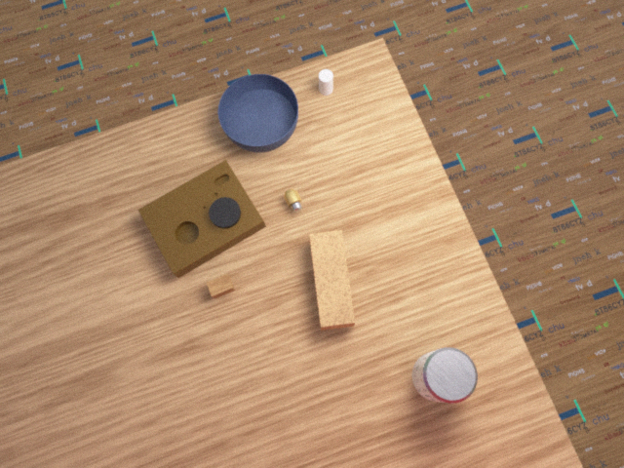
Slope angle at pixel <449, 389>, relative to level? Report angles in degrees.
0
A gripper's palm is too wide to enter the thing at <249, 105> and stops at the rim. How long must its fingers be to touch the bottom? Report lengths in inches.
1.5
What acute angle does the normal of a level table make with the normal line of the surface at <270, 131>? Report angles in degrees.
0
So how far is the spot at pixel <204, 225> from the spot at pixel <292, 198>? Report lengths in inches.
6.0
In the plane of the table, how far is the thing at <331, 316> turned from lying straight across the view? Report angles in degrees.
83
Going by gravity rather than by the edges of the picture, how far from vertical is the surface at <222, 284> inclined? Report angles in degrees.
89
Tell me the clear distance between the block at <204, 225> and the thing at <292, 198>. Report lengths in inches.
1.9
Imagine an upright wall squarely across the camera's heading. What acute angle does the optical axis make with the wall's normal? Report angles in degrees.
74
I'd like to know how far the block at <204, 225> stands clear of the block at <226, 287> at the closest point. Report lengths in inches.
1.5
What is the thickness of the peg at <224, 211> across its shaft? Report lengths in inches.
2.0
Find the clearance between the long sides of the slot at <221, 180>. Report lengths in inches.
0.6
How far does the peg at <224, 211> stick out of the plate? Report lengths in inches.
0.4
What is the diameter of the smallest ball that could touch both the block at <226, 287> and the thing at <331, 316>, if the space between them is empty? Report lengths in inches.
5.2
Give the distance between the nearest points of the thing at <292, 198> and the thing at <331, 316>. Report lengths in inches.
2.1
